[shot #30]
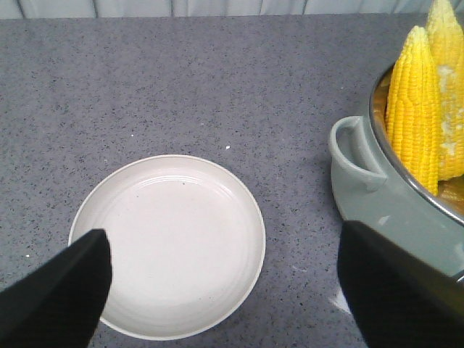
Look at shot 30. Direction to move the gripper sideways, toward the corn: right.
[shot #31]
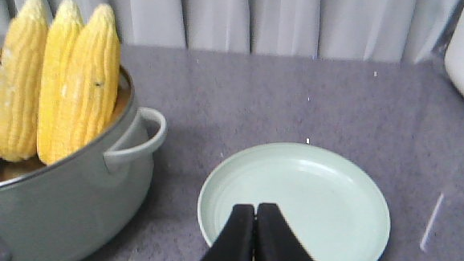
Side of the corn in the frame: left.
